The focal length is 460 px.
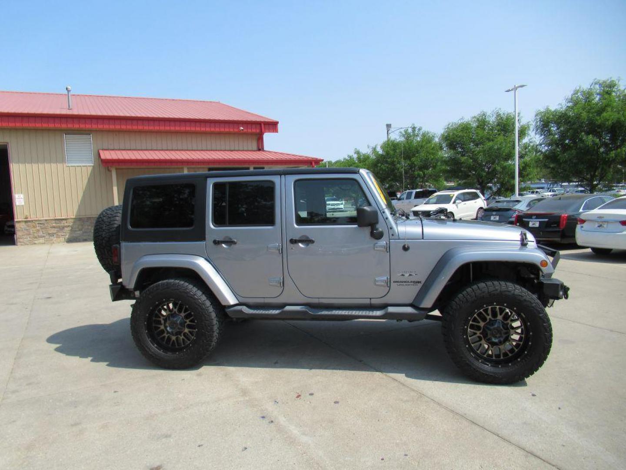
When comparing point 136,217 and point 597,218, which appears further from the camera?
point 597,218

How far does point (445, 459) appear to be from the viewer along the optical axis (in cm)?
292

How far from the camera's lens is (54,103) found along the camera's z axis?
1952 cm

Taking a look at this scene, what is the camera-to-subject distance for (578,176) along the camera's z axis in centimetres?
2358

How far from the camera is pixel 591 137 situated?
21641 millimetres

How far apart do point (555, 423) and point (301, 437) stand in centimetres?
182

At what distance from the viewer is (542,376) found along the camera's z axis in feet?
13.5

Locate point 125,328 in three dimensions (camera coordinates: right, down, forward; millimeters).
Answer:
(-2439, 1212, 6008)

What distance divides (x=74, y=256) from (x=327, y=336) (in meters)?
10.8

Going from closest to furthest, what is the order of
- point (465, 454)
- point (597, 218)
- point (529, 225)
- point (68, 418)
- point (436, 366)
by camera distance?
point (465, 454)
point (68, 418)
point (436, 366)
point (597, 218)
point (529, 225)

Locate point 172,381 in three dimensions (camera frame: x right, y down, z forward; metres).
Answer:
(-1.29, 1.35, 4.27)

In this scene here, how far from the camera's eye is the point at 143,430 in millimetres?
3383

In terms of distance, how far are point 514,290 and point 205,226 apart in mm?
2862

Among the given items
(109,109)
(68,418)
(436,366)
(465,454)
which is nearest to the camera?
(465,454)

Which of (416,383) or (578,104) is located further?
(578,104)

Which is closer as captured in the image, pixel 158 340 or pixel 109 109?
pixel 158 340

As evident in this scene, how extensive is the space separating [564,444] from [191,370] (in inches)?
125

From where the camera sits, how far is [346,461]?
2.93 m

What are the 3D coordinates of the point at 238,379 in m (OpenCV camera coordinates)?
(-0.69, 1.33, 4.26)

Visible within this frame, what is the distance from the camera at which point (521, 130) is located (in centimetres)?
3100

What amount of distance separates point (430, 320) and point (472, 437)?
294cm

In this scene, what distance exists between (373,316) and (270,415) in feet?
4.10

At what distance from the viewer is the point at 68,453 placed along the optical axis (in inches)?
122
